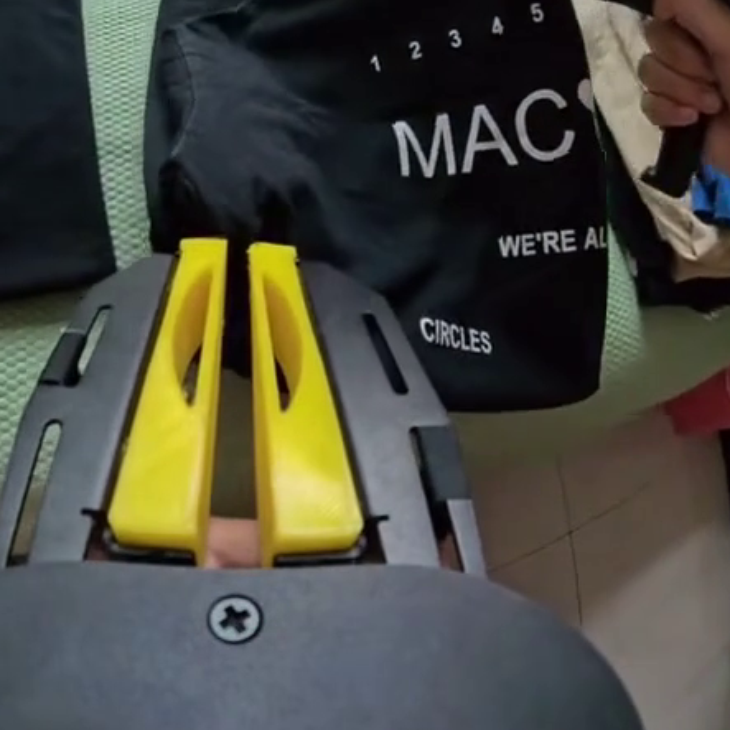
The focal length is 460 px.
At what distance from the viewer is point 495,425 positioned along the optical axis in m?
0.385

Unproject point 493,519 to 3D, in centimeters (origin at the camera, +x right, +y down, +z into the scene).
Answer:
(28.6, 33.6, 99.7)

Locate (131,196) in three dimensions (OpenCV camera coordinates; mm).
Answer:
(-168, -120, 290)

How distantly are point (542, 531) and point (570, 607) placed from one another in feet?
0.753

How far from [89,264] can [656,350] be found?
1.812ft

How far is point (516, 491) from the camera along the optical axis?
1.036 metres

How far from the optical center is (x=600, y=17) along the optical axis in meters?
0.437

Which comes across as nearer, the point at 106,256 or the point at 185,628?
the point at 185,628

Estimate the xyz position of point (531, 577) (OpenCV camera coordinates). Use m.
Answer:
(0.393, 0.485, 1.010)

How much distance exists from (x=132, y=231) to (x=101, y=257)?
0.031m

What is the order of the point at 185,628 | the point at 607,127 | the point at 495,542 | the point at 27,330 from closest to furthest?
the point at 185,628
the point at 27,330
the point at 607,127
the point at 495,542

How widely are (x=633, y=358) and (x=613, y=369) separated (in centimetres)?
3.4

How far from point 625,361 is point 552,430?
10.8cm

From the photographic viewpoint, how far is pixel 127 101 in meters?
0.297

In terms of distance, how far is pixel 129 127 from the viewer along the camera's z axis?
0.970 ft

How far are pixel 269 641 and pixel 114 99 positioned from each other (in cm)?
39.0

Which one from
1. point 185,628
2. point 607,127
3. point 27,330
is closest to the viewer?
point 185,628

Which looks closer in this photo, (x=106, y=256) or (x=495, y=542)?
(x=106, y=256)

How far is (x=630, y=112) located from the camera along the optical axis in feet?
1.417

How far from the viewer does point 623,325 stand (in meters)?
0.447

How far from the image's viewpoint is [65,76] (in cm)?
26.4

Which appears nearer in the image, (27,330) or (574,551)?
(27,330)

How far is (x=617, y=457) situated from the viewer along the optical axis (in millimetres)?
1174
